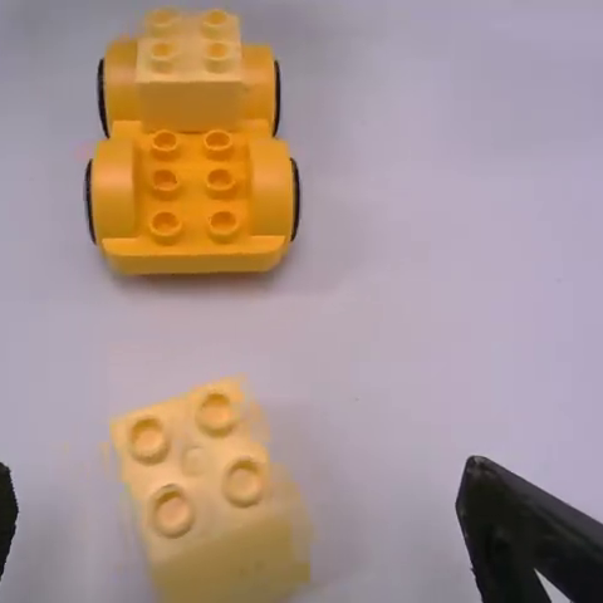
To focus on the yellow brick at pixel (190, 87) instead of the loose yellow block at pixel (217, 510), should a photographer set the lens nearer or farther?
farther
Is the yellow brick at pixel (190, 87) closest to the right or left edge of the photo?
left
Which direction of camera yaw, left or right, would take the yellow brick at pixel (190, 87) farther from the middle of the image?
right
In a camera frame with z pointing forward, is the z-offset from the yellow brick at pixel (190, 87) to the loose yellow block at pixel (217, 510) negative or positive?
negative
